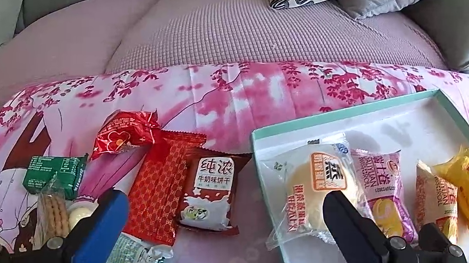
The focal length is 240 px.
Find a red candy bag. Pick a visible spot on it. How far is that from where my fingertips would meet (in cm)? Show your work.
Where the fingertips would meet: pixel (223, 188), depth: about 13.1 cm
Red candy bag: pixel (124, 132), depth: about 22.0 cm
Ahead = object depth - fingertip depth = 22.0 - 13.1 = 8.9 cm
Right of the fingertips: about -9.7 cm
Down from the fingertips: about -2.8 cm
Straight-line distance = sqrt(ahead^2 + right^2 + down^2) = sqrt(8.9^2 + (-9.7)^2 + (-2.8)^2) = 13.5 cm
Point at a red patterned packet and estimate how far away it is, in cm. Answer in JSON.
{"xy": [158, 192], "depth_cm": 20.4}
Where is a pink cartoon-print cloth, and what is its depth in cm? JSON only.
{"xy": [225, 91], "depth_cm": 29.2}
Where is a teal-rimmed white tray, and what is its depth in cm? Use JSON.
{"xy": [343, 119], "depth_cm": 22.7}
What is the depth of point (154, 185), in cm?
21.0
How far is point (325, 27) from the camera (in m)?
0.373
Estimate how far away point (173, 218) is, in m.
0.180
